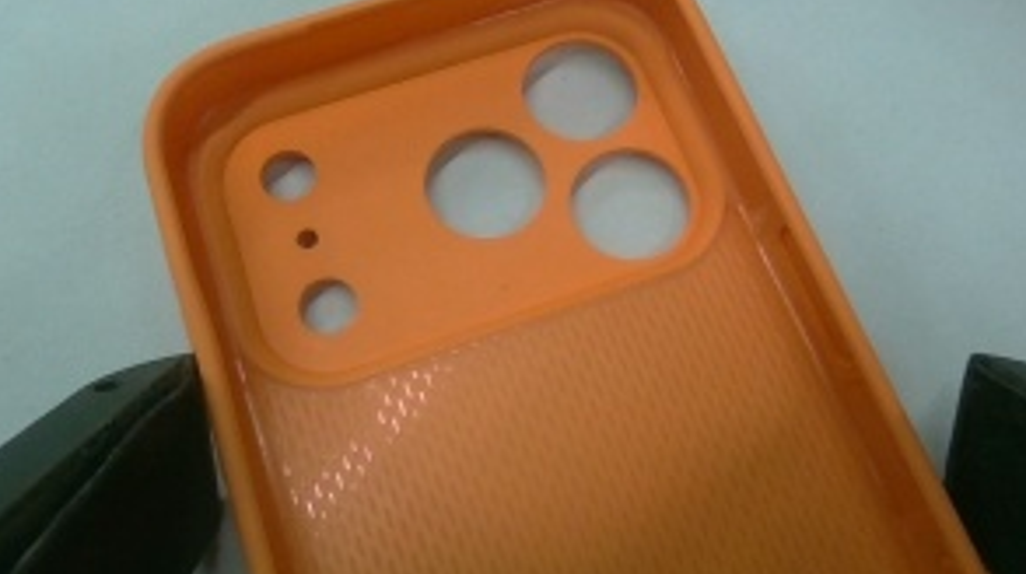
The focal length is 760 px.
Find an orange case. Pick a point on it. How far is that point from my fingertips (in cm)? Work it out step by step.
Where the fingertips would meet: at (566, 386), depth ≈ 11.4 cm
Orange case: at (607, 544), depth ≈ 9.3 cm
Forward = object depth − fingertip depth = 9.3 − 11.4 = -2.1 cm
Right of the fingertips ≈ 0.3 cm
Down from the fingertips ≈ 1.8 cm
Distance = √(forward² + right² + down²) = √((-2.1)² + 0.3² + 1.8²) = 2.8 cm
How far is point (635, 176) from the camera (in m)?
0.111
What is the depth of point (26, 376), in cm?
10.1
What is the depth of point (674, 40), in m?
0.108
